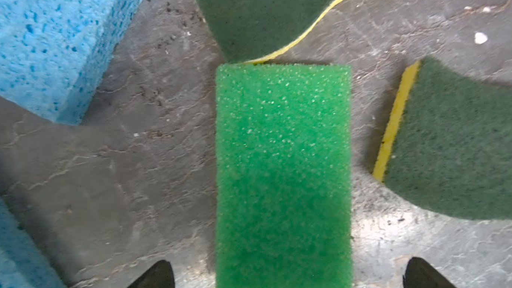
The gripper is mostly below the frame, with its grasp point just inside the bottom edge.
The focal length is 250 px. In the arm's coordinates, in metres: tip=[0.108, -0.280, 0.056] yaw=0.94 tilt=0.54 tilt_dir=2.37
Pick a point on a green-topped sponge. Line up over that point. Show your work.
Green-topped sponge: at (283, 251)
Spot straight below the gripper: (285, 252)
Gap right in the picture ~ -0.001 m
Gap up in the picture ~ 0.001 m
Picture right, in the arm's axes = (cos(yaw), sin(yaw)) = (cos(0.94), sin(0.94)) = (0.590, 0.808)
Picture up, in the arm's axes = (-sin(yaw), cos(yaw)) = (-0.808, 0.590)
Move = gap right * picture right + gap up * picture up = -0.001 * (0.590, 0.808) + 0.001 * (-0.808, 0.590) = (-0.001, 0.000) m
New position = tip + move = (0.108, -0.280) + (-0.001, 0.000) = (0.107, -0.280) m
Length of the move = sqrt((-0.001)**2 + 0.000**2) = 0.001 m
Already lined up (within 0.02 m)? 0.001 < 0.02, so yes
